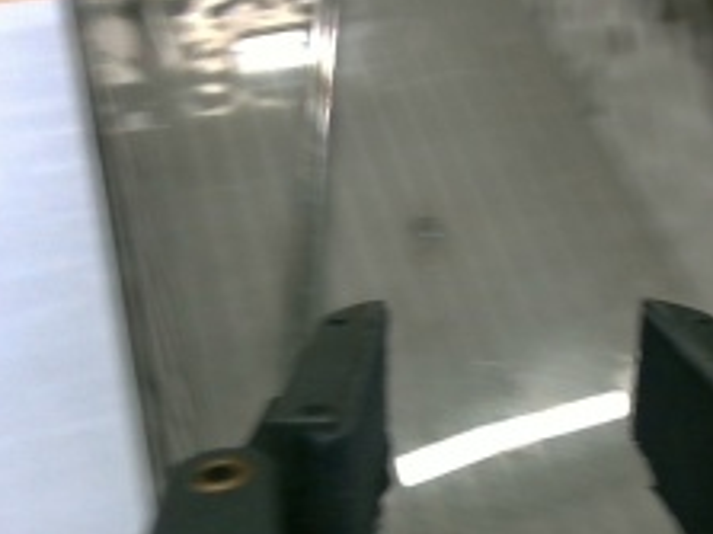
The spot at pixel (314, 394) lies at roughly 7.9 cm from the camera.
The depth at the spot at pixel (609, 276) is 21.1 cm.
In camera coordinates, the spot at pixel (46, 193) has a depth of 23.0 cm.
The spot at pixel (167, 17) is at a depth of 26.7 cm.
